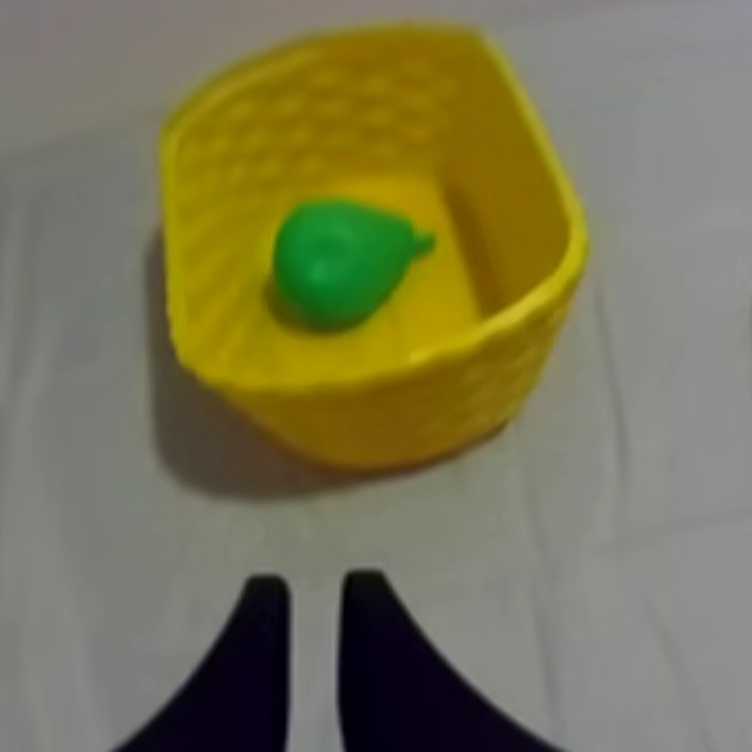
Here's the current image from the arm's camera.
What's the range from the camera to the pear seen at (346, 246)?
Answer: Roughly 0.462 metres.
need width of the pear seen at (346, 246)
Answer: Around 0.070 metres, I'd say.
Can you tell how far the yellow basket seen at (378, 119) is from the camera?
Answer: Depth: 0.512 metres.
